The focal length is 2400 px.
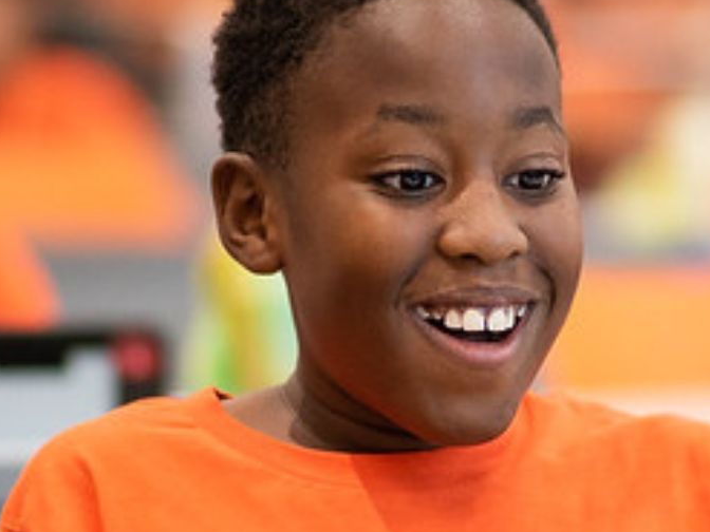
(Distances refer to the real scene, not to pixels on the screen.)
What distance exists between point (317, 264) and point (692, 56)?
24.6ft

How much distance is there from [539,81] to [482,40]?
48 mm

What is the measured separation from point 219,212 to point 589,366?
7.07 ft

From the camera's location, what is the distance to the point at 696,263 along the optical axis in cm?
443

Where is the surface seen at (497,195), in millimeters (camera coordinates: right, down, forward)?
(87, -43, 1463)

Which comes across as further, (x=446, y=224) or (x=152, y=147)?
(x=152, y=147)

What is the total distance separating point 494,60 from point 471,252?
0.40 feet

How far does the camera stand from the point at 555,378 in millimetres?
3553

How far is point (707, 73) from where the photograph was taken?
8360 millimetres

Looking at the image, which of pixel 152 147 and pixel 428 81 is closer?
pixel 428 81

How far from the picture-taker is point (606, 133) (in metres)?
7.82

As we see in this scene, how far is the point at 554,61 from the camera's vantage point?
152cm

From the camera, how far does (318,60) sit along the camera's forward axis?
4.90 feet

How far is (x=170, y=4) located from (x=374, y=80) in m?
8.94

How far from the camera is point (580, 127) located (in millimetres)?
7797

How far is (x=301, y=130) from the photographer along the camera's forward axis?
1.51 meters

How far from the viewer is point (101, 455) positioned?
1.48 m

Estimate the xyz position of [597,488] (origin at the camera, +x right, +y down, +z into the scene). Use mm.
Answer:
(155, 142, 1525)

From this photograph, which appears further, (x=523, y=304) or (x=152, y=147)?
(x=152, y=147)

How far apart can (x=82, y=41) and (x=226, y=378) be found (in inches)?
202

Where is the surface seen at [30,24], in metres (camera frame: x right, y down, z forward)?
(-1.01, -0.75, 7.55)
